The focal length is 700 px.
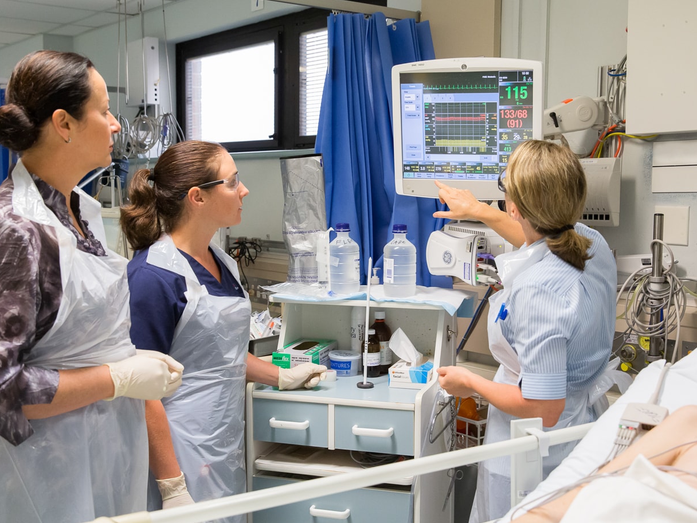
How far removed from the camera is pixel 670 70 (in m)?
2.24

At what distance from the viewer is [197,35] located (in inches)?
189

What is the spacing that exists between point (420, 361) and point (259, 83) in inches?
106

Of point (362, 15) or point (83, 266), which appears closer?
point (83, 266)

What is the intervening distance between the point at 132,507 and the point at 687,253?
1910mm

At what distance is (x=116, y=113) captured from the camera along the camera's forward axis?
4836 millimetres

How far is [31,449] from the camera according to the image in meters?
1.30

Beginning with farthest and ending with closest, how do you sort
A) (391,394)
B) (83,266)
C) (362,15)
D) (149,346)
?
(362,15), (391,394), (149,346), (83,266)

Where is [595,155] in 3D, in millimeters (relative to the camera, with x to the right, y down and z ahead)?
(882, -377, 2539)

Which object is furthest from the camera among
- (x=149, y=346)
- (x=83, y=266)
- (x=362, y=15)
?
(x=362, y=15)

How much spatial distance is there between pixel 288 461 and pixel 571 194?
1.14 m

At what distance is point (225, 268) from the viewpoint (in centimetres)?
197

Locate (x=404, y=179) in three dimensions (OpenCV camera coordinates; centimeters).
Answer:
(19, -28, 241)

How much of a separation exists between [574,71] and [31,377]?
7.17ft

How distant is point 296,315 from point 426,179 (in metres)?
0.64

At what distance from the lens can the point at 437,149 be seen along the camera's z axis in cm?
235

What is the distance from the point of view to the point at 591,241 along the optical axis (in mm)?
1697

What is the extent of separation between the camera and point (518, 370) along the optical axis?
175 centimetres

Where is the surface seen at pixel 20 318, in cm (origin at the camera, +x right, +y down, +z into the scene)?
(-57, 10, 121)

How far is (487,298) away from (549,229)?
0.70 metres

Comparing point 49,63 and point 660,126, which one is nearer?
point 49,63

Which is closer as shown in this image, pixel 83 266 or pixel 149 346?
pixel 83 266

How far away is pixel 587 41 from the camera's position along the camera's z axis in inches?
103
